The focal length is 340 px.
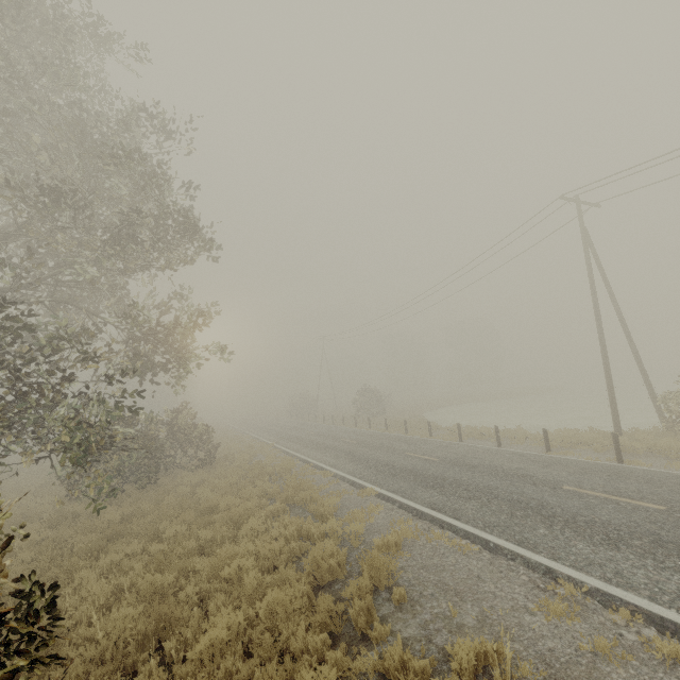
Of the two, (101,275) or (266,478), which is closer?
(101,275)

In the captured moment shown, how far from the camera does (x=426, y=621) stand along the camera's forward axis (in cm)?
514

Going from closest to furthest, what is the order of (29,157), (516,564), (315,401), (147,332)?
(516,564)
(29,157)
(147,332)
(315,401)

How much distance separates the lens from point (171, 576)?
6.46 metres

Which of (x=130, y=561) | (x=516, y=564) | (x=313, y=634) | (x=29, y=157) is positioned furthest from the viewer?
(x=29, y=157)

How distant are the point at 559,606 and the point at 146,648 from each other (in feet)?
20.8

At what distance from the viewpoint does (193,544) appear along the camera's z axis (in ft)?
26.3

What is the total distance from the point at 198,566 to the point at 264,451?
15.6m

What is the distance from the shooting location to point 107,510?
37.3ft

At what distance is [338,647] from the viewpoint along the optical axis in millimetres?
4957

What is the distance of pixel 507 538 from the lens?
7074mm

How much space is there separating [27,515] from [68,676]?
11.9 metres

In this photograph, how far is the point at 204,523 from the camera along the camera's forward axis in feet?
33.5

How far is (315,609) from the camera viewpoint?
5801 millimetres

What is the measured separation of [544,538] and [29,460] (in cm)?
1063

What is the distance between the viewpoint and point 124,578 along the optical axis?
275 inches

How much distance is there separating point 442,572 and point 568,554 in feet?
7.56

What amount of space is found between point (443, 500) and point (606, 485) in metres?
4.37

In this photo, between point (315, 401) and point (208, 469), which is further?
point (315, 401)

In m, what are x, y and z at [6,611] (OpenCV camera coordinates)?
(-3.00, 2.44, 3.06)

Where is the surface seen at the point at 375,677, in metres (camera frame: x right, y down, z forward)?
(0.45, 4.29, 4.32)
